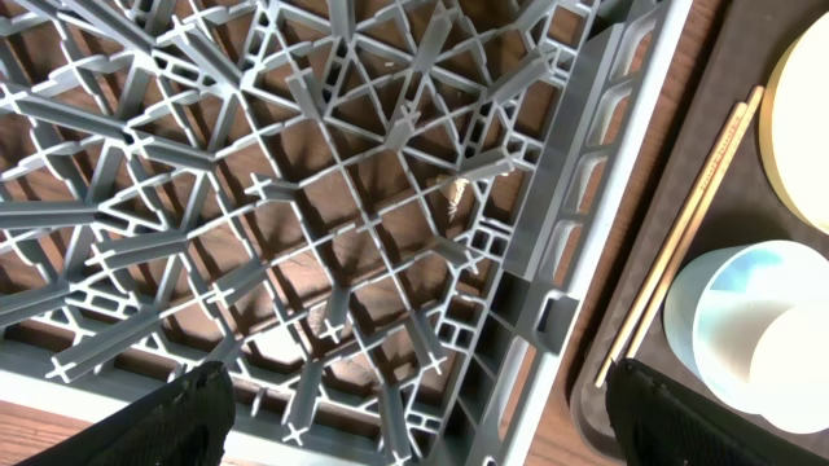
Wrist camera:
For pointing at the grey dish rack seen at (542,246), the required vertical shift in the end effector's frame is down.
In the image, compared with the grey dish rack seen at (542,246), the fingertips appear lower.
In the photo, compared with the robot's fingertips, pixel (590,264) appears higher.
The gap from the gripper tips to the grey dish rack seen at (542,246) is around 0.176 meters.
